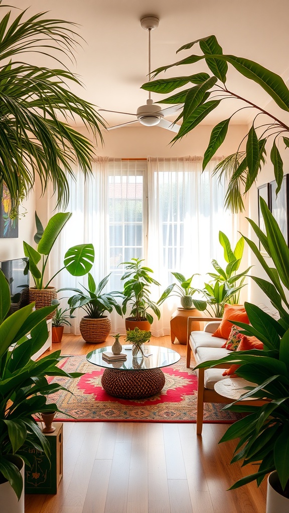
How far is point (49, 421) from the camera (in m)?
2.330
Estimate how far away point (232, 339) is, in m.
3.752
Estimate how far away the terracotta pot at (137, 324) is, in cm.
578.1
